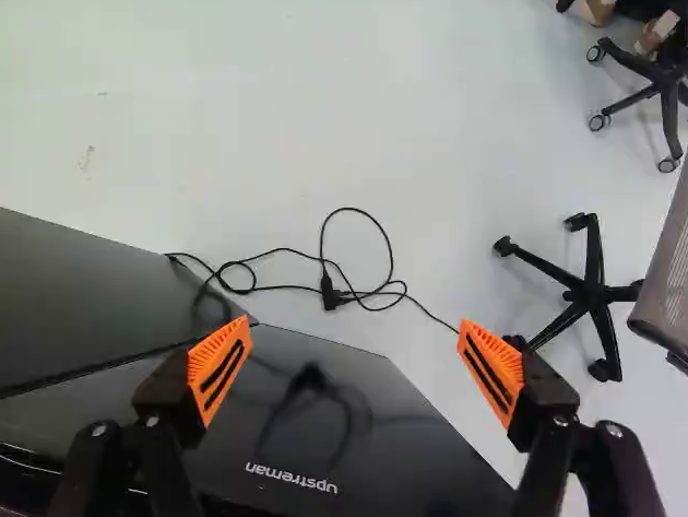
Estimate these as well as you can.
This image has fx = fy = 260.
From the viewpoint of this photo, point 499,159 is 109 cm away.
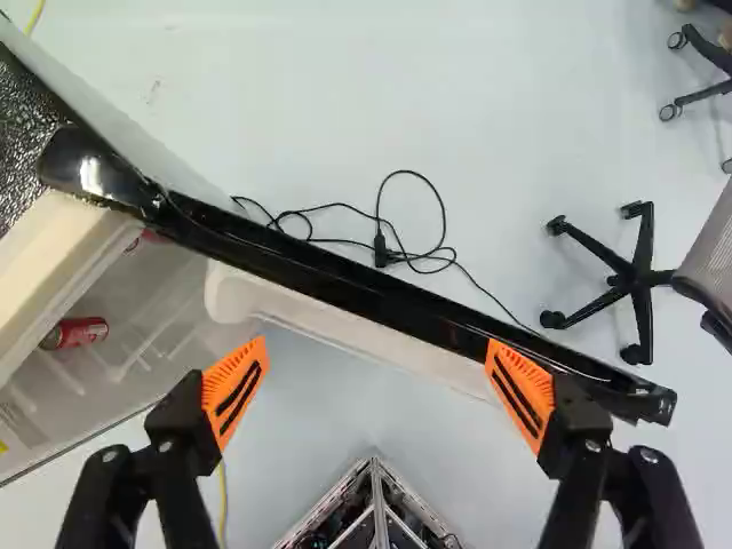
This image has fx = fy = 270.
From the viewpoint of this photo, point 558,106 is 113 cm away.
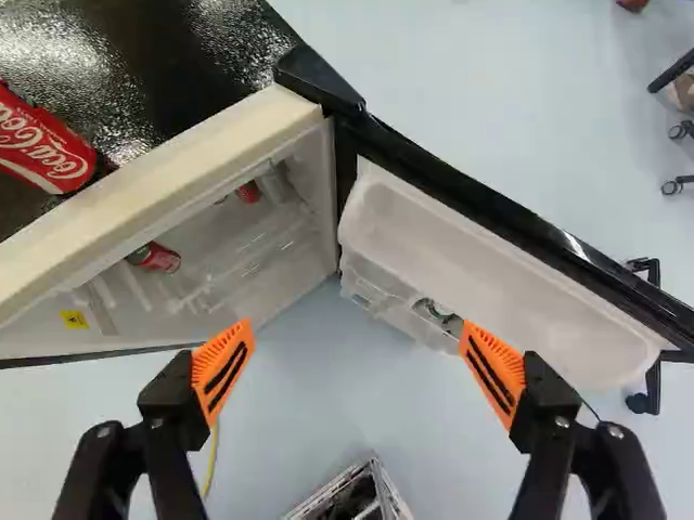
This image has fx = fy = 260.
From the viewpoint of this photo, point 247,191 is 61 cm away.
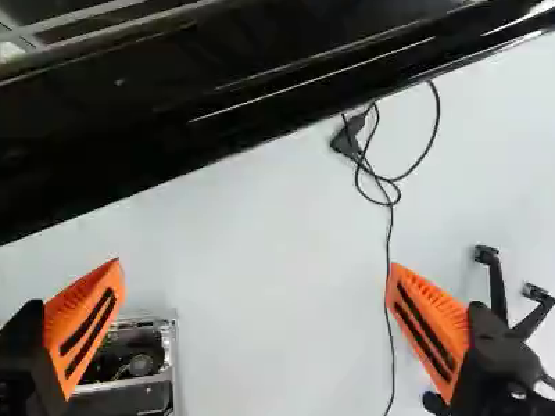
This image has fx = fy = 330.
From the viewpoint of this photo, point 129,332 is 80 cm away.
